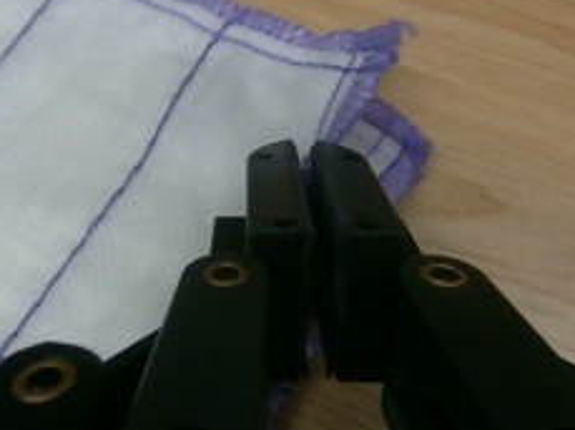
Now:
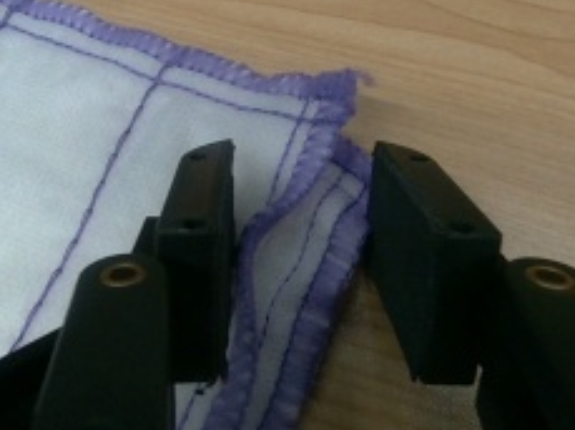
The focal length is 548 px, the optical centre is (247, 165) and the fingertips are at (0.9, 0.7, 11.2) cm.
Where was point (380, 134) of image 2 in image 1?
[418, 101]
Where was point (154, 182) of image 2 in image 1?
[213, 118]
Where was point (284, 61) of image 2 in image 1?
[337, 24]
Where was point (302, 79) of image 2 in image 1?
[352, 35]
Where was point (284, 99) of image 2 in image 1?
[335, 53]
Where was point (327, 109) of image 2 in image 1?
[372, 58]
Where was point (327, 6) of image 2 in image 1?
out of view
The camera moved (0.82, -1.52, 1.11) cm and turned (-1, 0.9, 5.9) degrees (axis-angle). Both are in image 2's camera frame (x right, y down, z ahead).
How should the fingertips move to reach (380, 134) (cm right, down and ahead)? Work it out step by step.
Same point in image 1: (418, 101)
Lens distortion: small
Corrected for the turn = (418, 101) rotated by (1, -0.9, -5.9) degrees = (401, 75)
Shift in y = 75 - 134 = -59 px
Pixels from centre = 75 - 165 = -90 px
Depth = (focal length * move down - pixels from centre * move ahead) / shift = (548 * (-1.52) - (-90) * 1.11) / (-59) = (-832.96 - (-99.9)) / (-59) = -733.06 / (-59) = 12.4 cm
Right of the camera = (x - centre x) * depth / focal length = (380 - 247) * 12.4 / 548 = 3.0 cm
Down from the camera = (y - centre y) * depth / focal length = (134 - 165) * 12.4 / 548 = -0.7 cm
Offset = (right, down, depth) - fingertips = (3.0, -0.7, 12.4) - (0.9, 0.7, 11.2) = (2.1, -1.4, 1.2) cm
Between the fingers? no
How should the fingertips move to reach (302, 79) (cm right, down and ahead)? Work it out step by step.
Same point in image 1: (352, 35)
Lens distortion: small
Corrected for the turn = (352, 35) rotated by (1, -0.9, -5.9) degrees = (329, 16)
Shift in y = 16 - 79 = -63 px
Pixels from centre = 16 - 165 = -149 px
Depth = (focal length * move down - pixels from centre * move ahead) / shift = (548 * (-1.52) - (-149) * 1.11) / (-63) = (-832.96 - (-165.39)) / (-63) = -667.57 / (-63) = 10.6 cm
Right of the camera = (x - centre x) * depth / focal length = (302 - 247) * 10.6 / 548 = 1.1 cm
Down from the camera = (y - centre y) * depth / focal length = (79 - 165) * 10.6 / 548 = -1.7 cm
Offset = (right, down, depth) - fingertips = (1.1, -1.7, 10.6) - (0.9, 0.7, 11.2) = (0.2, -2.4, -0.6) cm
Between the fingers? no
